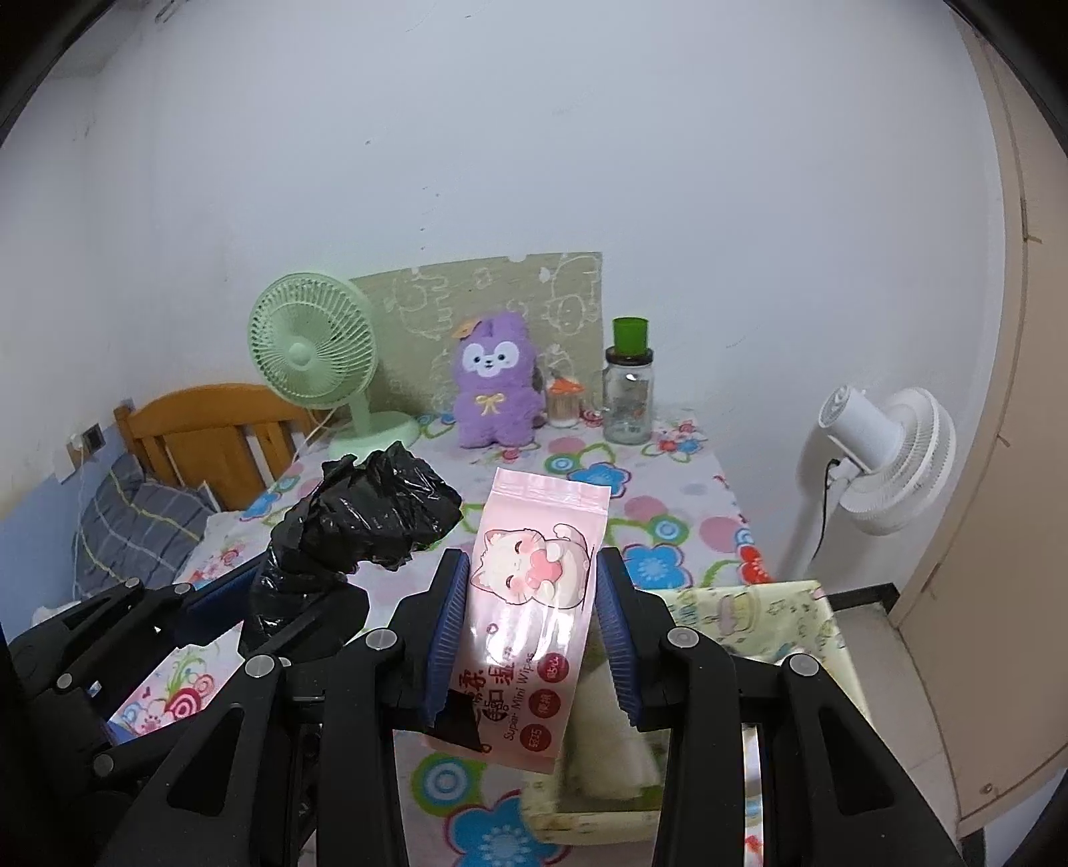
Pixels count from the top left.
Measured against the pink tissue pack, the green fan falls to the left in the image.
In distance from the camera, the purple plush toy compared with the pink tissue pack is farther.
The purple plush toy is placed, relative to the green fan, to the right in this shot.
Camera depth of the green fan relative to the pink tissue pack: farther.
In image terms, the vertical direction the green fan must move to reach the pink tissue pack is down.
